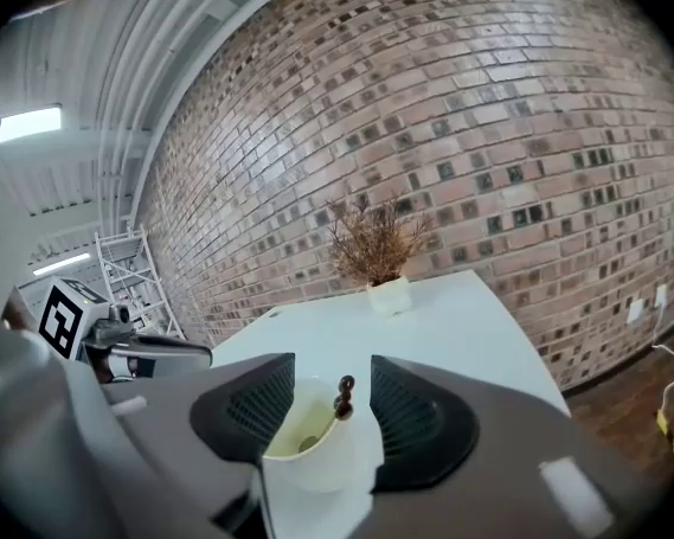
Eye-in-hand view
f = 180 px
how far away is point (325, 192) from the camera in this shot
a. 13.3 inches
b. 37.2 inches
c. 7.9 inches
d. 22.2 inches
d. 22.2 inches
Point (422, 156) closer than 40 inches to the lens?
a. Yes
b. No
a. Yes
How far into the scene is point (350, 142), counting from the camera?
a. 19.0 inches
b. 9.1 inches
a. 19.0 inches
Between point (196, 299) and point (410, 181), which is further from where the shot was taken?
a. point (196, 299)
b. point (410, 181)
a. point (196, 299)
What's the depth of point (455, 236) in this frame?
a. 8.6 inches
b. 17.7 inches
c. 2.0 inches
d. 4.2 inches
b. 17.7 inches
For this image, is point (204, 159) less than 10 inches away from the camera?
a. No
b. Yes
a. No
How far apart, point to point, are point (204, 159) and point (455, 236)?
a. 114.0 inches
b. 175.7 inches
c. 48.0 inches
d. 73.9 inches
c. 48.0 inches
How far is point (410, 181) from point (325, 192)?
a. 7.0 inches
b. 10.6 inches
b. 10.6 inches
